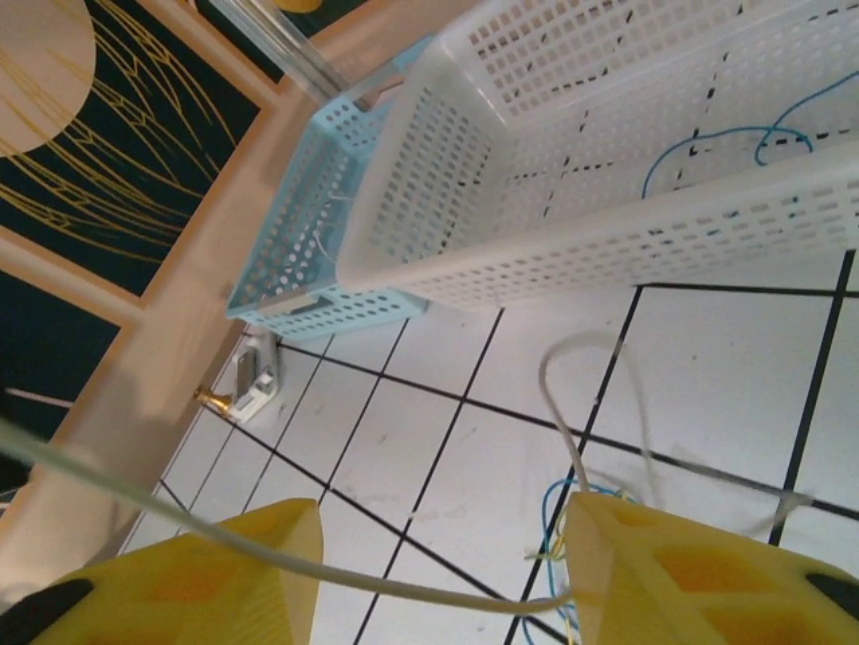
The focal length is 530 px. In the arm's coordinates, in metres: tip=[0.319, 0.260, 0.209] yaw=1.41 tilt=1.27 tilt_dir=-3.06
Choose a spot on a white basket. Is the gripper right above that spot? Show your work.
White basket: at (532, 120)
Where the gripper would land: below the picture
Error right in the picture: about -0.016 m
Error up in the picture: about 0.411 m
Picture right, in the arm's axes = (cos(yaw), sin(yaw)) = (cos(1.41), sin(1.41)) = (0.160, 0.987)
Picture up, in the arm's axes = (-sin(yaw), cos(yaw)) = (-0.987, 0.160)
Move = error right * picture right + error up * picture up = -0.016 * (0.160, 0.987) + 0.411 * (-0.987, 0.160) = (-0.408, 0.050) m
Target = tip + move = (0.319, 0.260) + (-0.408, 0.050) = (-0.089, 0.310) m
Length of the move = sqrt((-0.408)^2 + 0.050^2) = 0.411 m
Lined up (within 0.02 m)? 0.411 >= 0.02, so no
